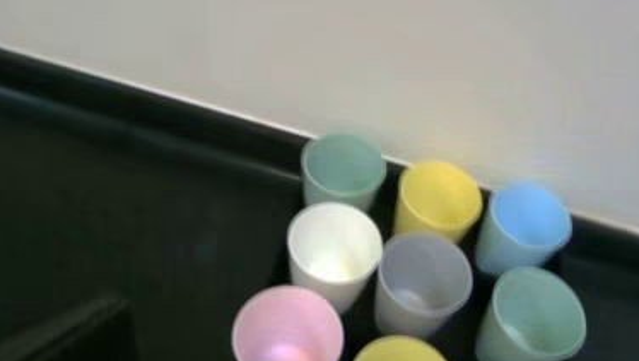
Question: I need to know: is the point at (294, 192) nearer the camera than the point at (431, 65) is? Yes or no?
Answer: No.

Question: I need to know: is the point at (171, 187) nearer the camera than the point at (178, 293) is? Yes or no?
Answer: No.

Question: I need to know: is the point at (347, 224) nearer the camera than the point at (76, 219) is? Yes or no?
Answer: Yes.

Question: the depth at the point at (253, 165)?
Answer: Approx. 23.8 inches.

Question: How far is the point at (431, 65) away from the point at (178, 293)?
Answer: Approx. 11.6 inches.

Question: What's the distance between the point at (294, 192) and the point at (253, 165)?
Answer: Approx. 2.2 inches.

